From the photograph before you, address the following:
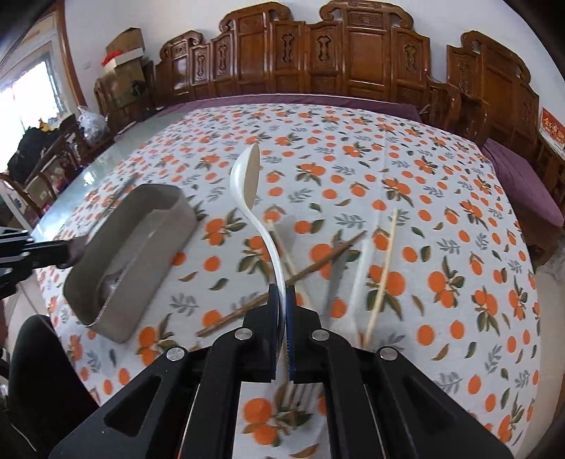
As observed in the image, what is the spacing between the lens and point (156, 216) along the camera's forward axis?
300 mm

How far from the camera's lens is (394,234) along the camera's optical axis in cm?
23.5

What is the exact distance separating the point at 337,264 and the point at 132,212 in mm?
306

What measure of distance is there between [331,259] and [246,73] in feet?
4.70

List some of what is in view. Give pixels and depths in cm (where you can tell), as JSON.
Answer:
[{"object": "tray", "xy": [134, 254]}, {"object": "white spoon", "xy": [247, 180], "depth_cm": 14.0}]

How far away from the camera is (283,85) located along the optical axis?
3.532 ft

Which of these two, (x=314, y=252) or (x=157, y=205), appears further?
(x=157, y=205)

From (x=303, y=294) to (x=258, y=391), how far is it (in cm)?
10.1

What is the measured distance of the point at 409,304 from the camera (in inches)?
7.09

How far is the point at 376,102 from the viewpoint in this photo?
869 millimetres

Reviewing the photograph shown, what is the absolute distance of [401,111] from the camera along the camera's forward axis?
0.79 m

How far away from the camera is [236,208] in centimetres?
29.2

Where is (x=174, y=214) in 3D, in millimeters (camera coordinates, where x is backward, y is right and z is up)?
(-232, -124, 28)

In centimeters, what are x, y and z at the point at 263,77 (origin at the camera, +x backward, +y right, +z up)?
(-108.6, -11.3, 100.4)

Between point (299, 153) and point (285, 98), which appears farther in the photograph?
point (285, 98)

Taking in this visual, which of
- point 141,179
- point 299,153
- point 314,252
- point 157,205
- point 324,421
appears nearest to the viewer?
point 324,421

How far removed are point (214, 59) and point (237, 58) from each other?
8.39 inches

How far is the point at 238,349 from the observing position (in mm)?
70
